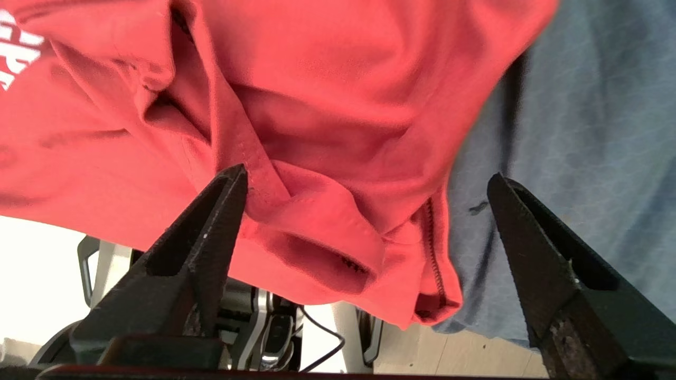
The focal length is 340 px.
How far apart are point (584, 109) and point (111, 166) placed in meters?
0.212

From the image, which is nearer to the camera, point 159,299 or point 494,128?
point 159,299

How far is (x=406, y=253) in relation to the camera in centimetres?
16.1

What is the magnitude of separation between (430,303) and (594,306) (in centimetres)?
13.0

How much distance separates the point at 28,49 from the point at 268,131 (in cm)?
12.2

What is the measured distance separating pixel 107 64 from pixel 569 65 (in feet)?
0.569

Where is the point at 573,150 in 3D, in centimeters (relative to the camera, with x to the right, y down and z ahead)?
(9.5, -1.6, 13.7)

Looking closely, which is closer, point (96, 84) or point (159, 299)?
point (159, 299)

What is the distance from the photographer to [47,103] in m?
0.148

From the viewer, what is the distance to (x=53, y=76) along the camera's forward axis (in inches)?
5.63

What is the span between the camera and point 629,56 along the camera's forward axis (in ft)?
0.396

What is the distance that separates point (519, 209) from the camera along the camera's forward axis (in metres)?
0.097

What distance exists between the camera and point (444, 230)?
0.516 feet

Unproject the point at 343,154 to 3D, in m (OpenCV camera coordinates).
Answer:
(0.001, -0.015, 0.139)

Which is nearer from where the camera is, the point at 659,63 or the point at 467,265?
the point at 659,63

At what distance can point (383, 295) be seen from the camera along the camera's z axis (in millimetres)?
172

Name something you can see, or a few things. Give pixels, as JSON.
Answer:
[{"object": "garment", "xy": [327, 79]}]

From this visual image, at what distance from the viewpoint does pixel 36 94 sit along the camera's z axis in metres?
0.147
